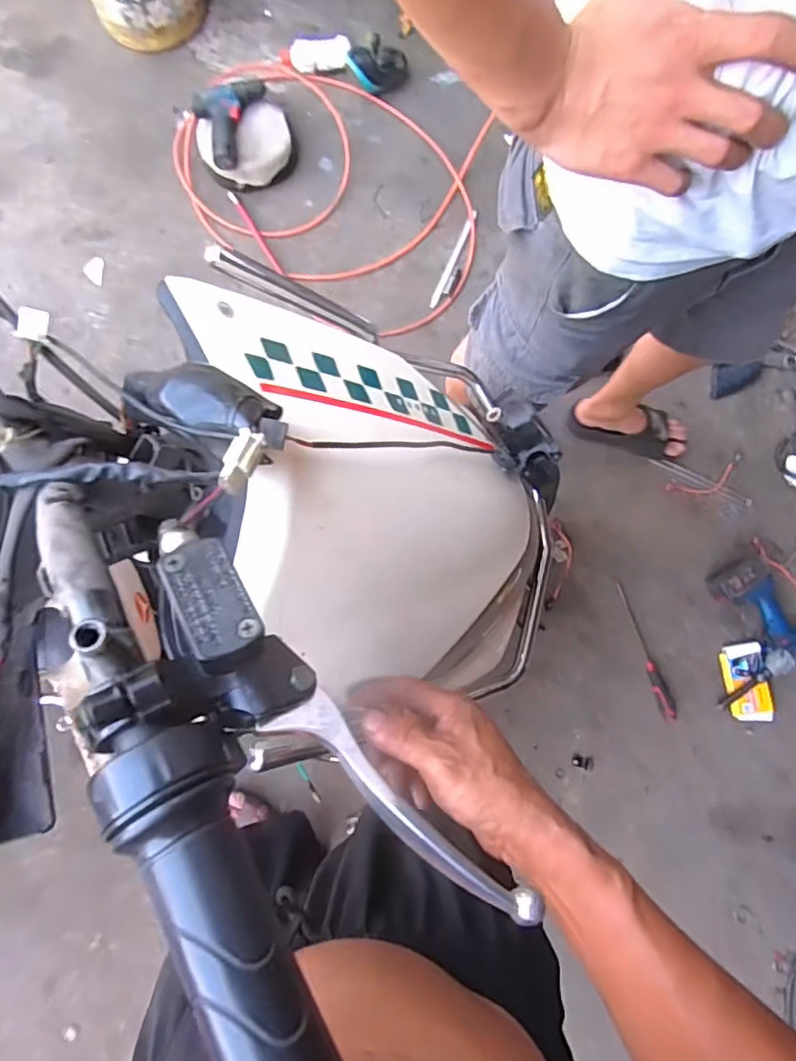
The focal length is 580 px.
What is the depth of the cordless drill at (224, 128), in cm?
137.1
